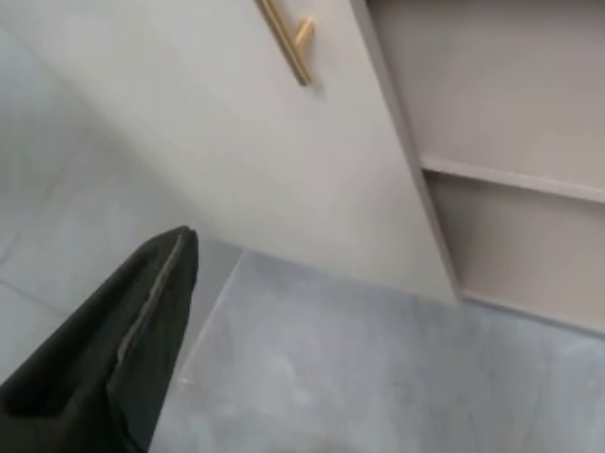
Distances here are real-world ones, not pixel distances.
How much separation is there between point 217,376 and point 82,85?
0.51 metres

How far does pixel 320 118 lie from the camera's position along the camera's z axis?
500 millimetres

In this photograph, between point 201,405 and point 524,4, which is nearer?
point 524,4

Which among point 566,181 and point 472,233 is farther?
point 472,233

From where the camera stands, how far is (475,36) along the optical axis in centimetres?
59.1

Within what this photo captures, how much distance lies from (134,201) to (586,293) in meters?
0.60

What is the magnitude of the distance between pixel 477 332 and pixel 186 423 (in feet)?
1.58

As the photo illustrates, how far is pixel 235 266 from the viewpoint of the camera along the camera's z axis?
104.8 centimetres

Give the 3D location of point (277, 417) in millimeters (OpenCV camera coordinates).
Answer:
(-37, 293, 902)

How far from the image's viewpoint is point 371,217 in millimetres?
637

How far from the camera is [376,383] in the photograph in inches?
34.18

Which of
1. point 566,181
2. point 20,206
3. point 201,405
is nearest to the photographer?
point 566,181

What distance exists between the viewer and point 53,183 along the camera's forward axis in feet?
2.39

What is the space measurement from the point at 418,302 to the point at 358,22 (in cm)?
60.1

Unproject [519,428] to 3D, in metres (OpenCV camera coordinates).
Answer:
(0.295, 0.276, 0.762)

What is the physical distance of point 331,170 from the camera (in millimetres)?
577

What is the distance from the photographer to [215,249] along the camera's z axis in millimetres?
998

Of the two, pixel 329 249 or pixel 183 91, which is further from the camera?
pixel 329 249

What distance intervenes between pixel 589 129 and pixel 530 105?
0.196 ft

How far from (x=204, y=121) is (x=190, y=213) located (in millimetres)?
326

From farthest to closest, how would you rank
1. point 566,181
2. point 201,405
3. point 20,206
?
point 201,405 → point 20,206 → point 566,181

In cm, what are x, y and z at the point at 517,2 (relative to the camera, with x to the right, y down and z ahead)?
(22.3, -23.3, 59.9)

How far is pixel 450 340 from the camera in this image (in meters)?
0.86
